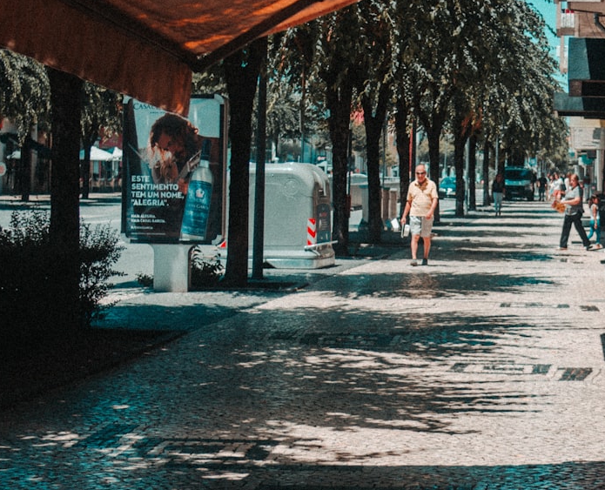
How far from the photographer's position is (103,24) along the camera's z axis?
26.2 ft

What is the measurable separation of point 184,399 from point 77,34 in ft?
9.71

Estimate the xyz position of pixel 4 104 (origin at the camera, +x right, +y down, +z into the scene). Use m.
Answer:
(-10.88, -5.12, 48.98)

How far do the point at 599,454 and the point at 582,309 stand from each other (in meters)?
8.84

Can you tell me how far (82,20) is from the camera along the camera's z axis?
7.75 m

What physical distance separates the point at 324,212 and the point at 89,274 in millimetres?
11649

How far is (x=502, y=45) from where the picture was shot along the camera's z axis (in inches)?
1227

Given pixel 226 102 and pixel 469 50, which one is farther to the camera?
pixel 469 50

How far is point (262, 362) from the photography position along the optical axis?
448 inches

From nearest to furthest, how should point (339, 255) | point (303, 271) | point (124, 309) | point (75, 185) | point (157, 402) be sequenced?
point (157, 402), point (75, 185), point (124, 309), point (303, 271), point (339, 255)

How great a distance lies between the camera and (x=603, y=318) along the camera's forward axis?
49.6 ft

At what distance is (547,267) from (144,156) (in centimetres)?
917

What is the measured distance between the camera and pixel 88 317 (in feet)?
42.1

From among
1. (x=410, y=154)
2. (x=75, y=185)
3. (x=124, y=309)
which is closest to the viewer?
(x=75, y=185)

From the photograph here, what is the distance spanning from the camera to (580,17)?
31243 millimetres

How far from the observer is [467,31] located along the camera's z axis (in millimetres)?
24977

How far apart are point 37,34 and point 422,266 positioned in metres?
17.2

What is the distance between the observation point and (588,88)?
42.2 ft

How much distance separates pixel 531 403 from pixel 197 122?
9.47 metres

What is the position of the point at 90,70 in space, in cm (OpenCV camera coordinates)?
(-124, -103, 785)

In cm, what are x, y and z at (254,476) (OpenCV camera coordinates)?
(-25, 122, 701)

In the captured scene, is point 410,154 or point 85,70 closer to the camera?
point 85,70

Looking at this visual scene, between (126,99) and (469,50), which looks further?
(469,50)
